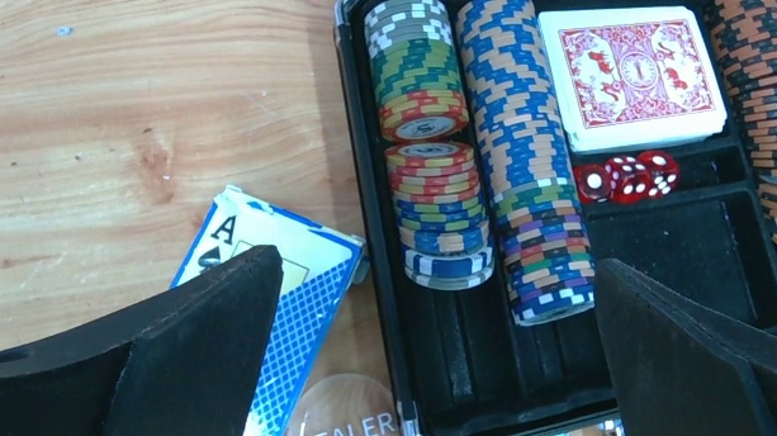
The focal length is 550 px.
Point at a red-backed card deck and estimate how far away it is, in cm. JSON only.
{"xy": [639, 94], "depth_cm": 27.3}
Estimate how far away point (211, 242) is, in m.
0.223
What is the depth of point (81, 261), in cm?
23.1
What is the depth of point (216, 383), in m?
0.108
